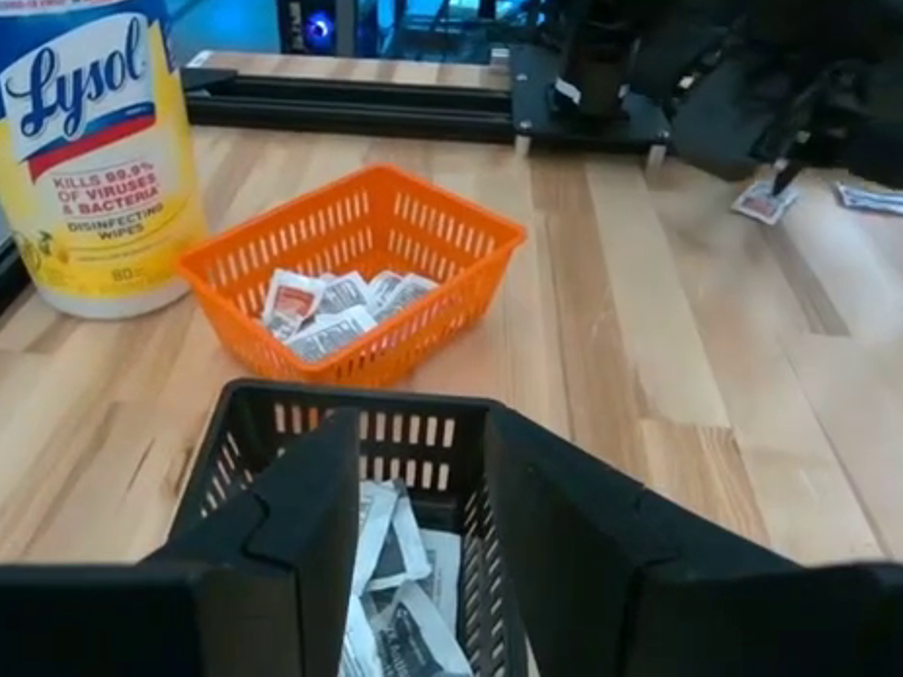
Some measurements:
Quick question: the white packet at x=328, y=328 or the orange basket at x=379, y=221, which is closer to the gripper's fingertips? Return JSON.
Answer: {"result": "white packet"}
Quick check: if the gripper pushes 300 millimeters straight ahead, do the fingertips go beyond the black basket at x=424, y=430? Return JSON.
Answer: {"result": true}
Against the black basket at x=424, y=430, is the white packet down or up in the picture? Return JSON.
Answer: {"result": "up"}
